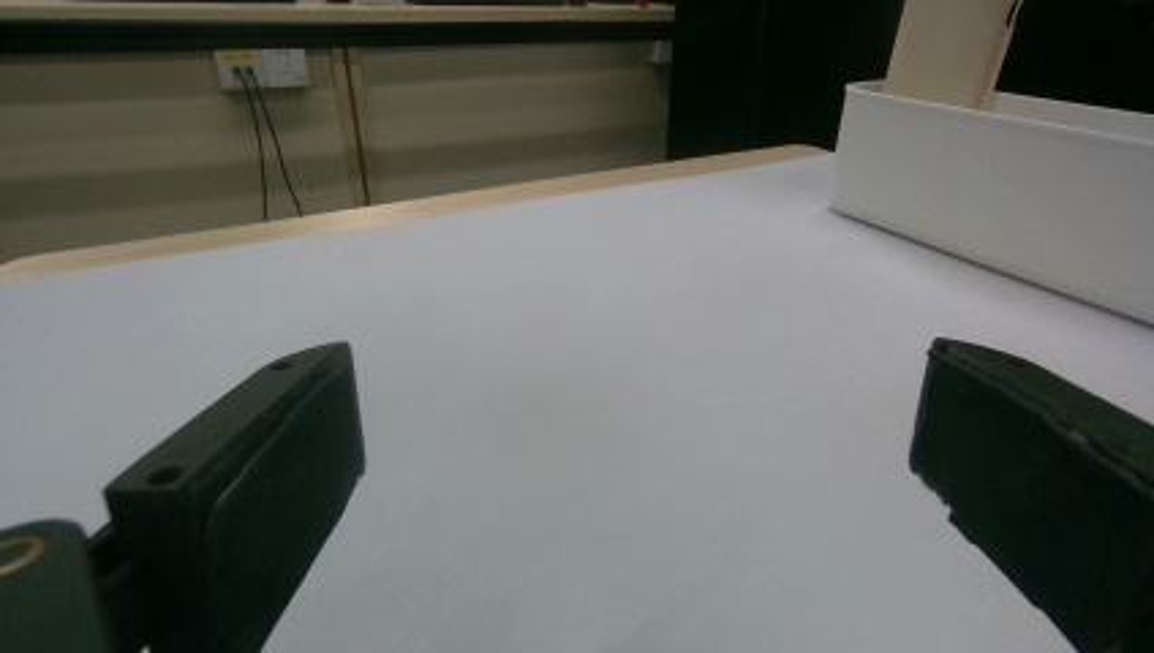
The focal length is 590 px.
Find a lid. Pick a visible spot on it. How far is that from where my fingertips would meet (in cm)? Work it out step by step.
Where the fingertips would meet: at (627, 366), depth ≈ 11.4 cm
Lid: at (956, 44), depth ≈ 41.6 cm
Forward = object depth - fingertip depth = 41.6 - 11.4 = 30.2 cm
Right of the fingertips ≈ 26.0 cm
Down from the fingertips ≈ -20.8 cm
Total distance = sqrt(forward^2 + right^2 + down^2) = sqrt(30.2^2 + 26.0^2 + (-20.8)^2) = 45.0 cm
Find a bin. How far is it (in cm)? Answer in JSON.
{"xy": [1011, 191], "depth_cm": 36.1}
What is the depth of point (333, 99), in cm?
135.3
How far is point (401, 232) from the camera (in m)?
0.40
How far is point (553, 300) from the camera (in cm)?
33.4
